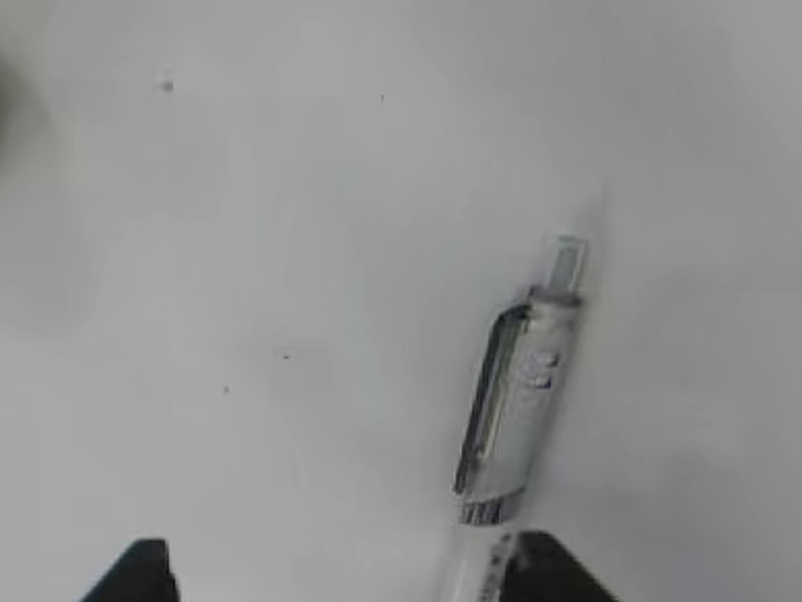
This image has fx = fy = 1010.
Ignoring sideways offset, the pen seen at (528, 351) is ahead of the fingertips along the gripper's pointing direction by 9 cm.
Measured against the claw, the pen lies right.
